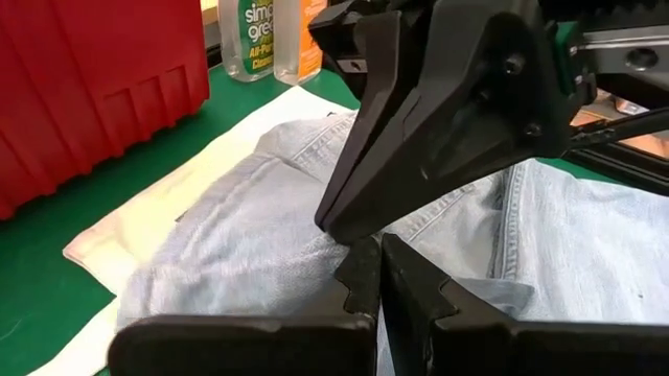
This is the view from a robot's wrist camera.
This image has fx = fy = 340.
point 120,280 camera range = 9.8 in
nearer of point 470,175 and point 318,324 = point 318,324
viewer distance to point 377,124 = 4.7 in
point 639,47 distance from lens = 3.5 in
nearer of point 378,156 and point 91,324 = point 378,156
